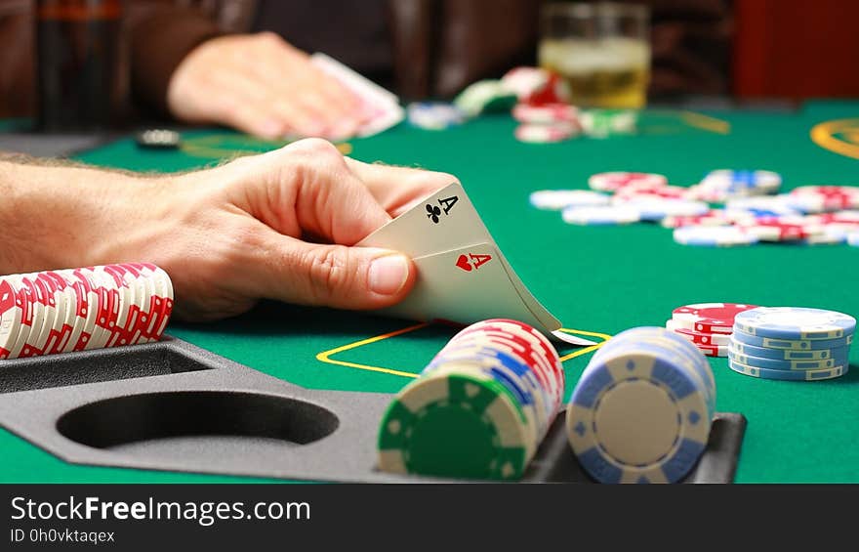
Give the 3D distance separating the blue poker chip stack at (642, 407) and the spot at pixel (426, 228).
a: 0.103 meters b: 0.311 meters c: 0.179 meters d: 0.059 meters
c: 0.179 meters
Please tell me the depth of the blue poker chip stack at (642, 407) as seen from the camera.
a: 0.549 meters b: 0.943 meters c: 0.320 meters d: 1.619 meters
a: 0.549 meters
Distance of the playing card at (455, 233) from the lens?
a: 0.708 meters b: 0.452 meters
a: 0.708 meters
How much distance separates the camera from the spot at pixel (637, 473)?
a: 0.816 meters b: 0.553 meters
b: 0.553 meters
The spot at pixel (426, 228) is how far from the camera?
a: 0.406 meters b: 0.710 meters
b: 0.710 meters
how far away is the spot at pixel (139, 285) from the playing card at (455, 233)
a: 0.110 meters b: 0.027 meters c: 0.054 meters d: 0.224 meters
a: 0.110 meters
